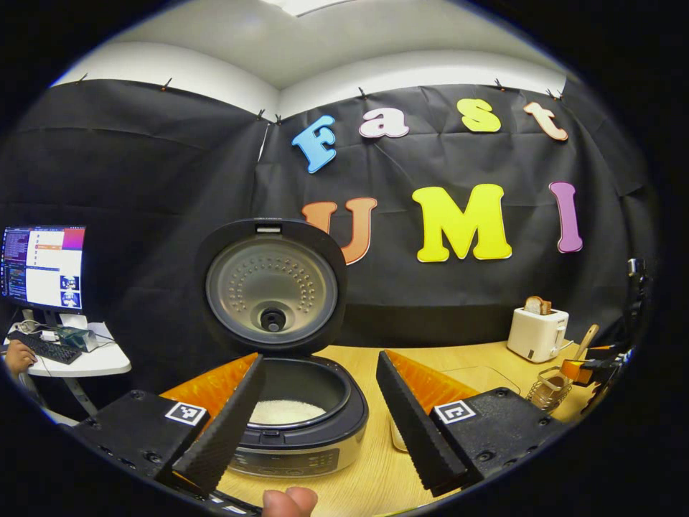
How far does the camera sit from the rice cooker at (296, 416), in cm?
Approximately 27.3 centimeters
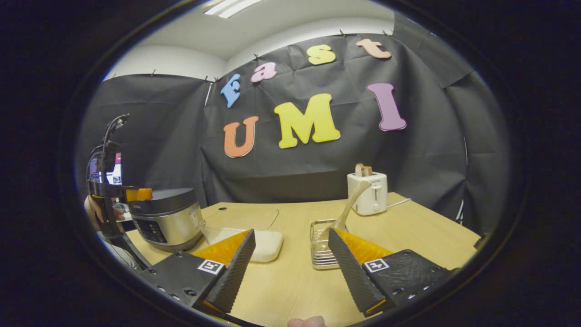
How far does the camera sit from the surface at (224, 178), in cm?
Approximately 104.1 centimeters
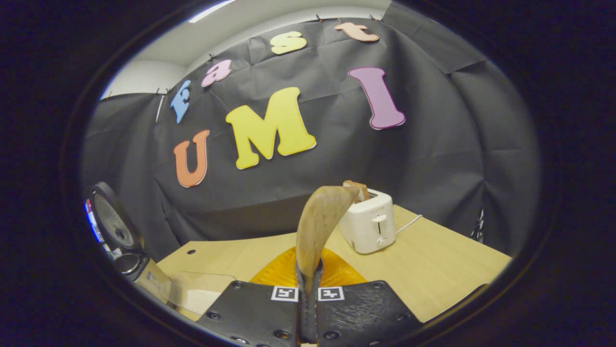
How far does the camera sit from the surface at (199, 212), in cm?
Approximately 69.3 centimeters
